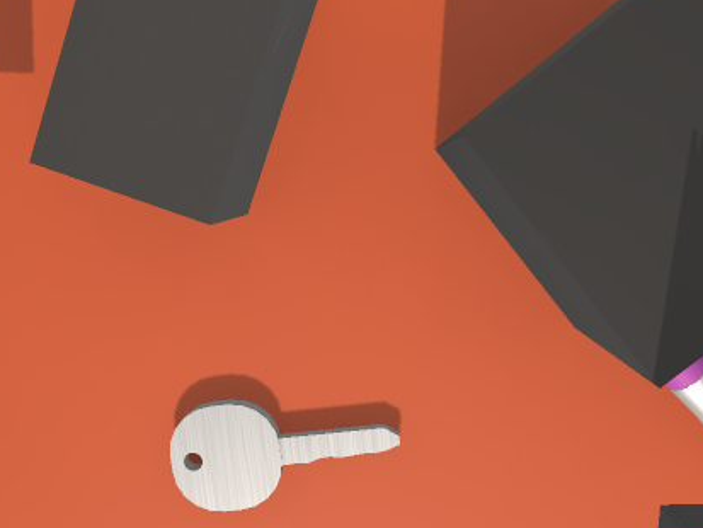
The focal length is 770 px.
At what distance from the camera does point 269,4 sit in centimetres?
11.7

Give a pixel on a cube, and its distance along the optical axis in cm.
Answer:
(654, 162), 10.9 cm

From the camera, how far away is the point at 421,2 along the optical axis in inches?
6.03

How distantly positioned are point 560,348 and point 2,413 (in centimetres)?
11.9

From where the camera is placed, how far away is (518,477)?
163 millimetres

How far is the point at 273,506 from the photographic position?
6.50 inches

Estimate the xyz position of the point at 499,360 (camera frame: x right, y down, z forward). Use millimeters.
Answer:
(31, 20, 160)

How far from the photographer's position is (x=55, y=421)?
0.164 meters

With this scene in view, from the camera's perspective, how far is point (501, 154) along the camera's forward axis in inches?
4.30

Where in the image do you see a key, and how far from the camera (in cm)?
[254,452], 16.0 cm

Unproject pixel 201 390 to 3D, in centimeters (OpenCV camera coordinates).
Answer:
(-3.2, 2.7, 16.3)

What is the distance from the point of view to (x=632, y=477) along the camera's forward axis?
0.163m

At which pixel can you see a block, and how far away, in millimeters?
(177, 77), 118 millimeters

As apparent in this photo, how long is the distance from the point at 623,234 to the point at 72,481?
125 mm

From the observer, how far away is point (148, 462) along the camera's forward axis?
165mm

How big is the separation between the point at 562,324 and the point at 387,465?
0.048 meters
